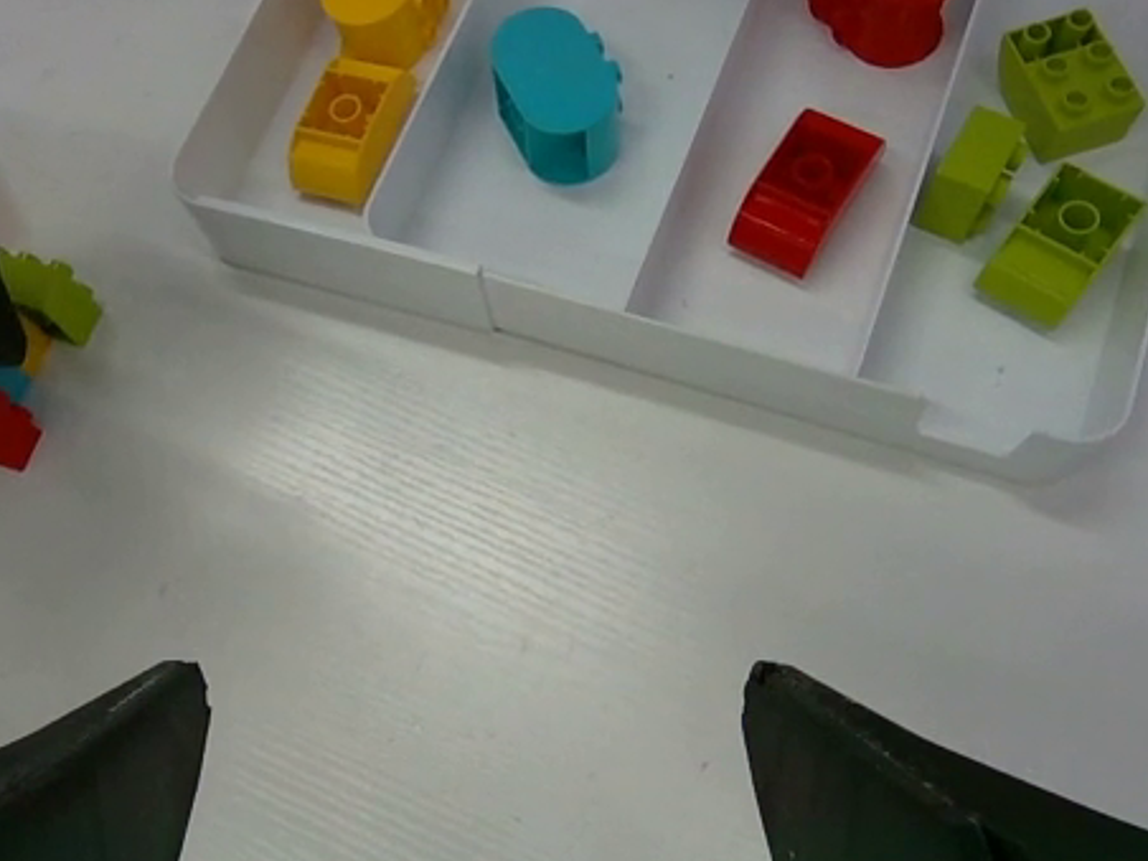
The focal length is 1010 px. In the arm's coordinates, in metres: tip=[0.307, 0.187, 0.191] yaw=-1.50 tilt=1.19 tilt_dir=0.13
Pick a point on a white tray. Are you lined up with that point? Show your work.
White tray: at (880, 346)
Where the gripper would land if it went straight down: (562, 797)
Gap right in the picture ≈ 0.118 m
Gap up in the picture ≈ 0.154 m
Picture right, in the arm's axes = (cos(yaw), sin(yaw)) = (cos(-1.50), sin(-1.50)) = (0.071, -0.997)
Picture up, in the arm's axes = (-sin(yaw), cos(yaw)) = (0.997, 0.071)
Move = gap right * picture right + gap up * picture up = 0.118 * (0.071, -0.997) + 0.154 * (0.997, 0.071) = (0.162, -0.107) m
Goal = tip + move = (0.307, 0.187) + (0.162, -0.107) = (0.469, 0.080) m
Length of the move = sqrt(0.162^2 + (-0.107)^2) = 0.194 m
Lined up (within 0.02 m)? 0.194 >= 0.02, so no
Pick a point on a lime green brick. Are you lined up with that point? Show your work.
Lime green brick: at (966, 191)
Where the gripper would land if it went straight down: (562, 797)
Gap right in the picture ≈ 0.147 m
Gap up in the picture ≈ 0.196 m
Picture right, in the arm's axes = (cos(yaw), sin(yaw)) = (cos(-1.50), sin(-1.50)) = (0.071, -0.997)
Picture up, in the arm's axes = (-sin(yaw), cos(yaw)) = (0.997, 0.071)
Move = gap right * picture right + gap up * picture up = 0.147 * (0.071, -0.997) + 0.196 * (0.997, 0.071) = (0.206, -0.133) m
Goal = tip + move = (0.307, 0.187) + (0.206, -0.133) = (0.513, 0.054) m
Length of the move = sqrt(0.206^2 + (-0.133)^2) = 0.245 m
Lined up (within 0.02 m)? 0.245 >= 0.02, so no
